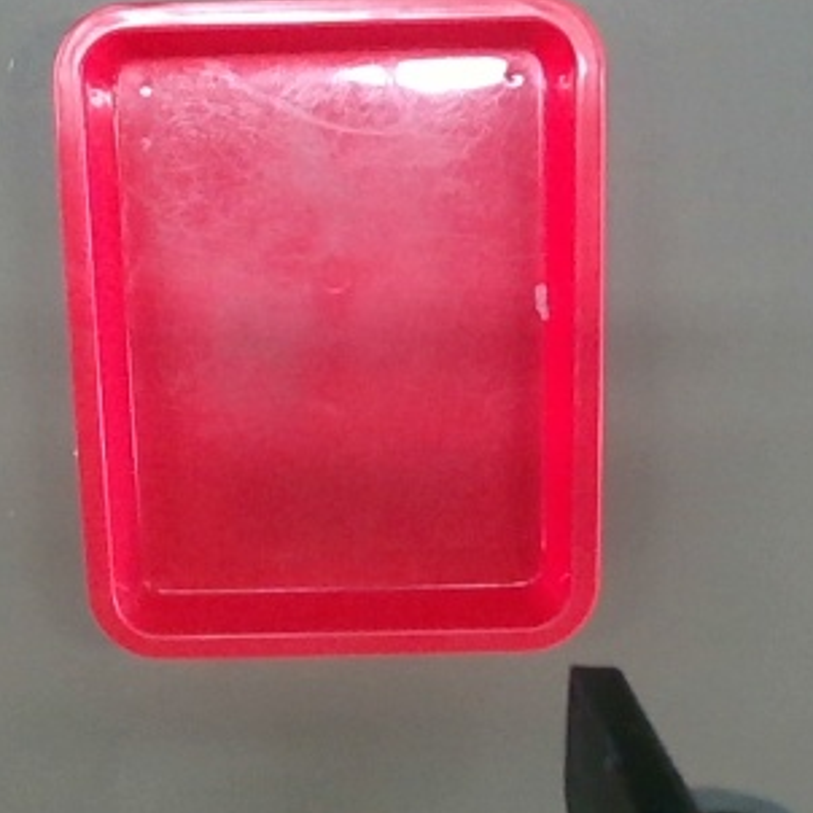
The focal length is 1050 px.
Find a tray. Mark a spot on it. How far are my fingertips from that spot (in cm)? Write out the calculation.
Where the fingertips would meet: at (272, 687), depth ≈ 16.4 cm
Tray: at (337, 197), depth ≈ 53.4 cm
Ahead = object depth − fingertip depth = 53.4 − 16.4 = 37.0 cm
Right of the fingertips ≈ 0.9 cm
Down from the fingertips ≈ -11.6 cm
Distance = √(ahead² + right² + down²) = √(37.0² + 0.9² + (-11.6)²) = 38.8 cm
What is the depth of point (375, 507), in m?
0.559
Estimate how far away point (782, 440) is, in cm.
55.1
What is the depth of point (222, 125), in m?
0.529
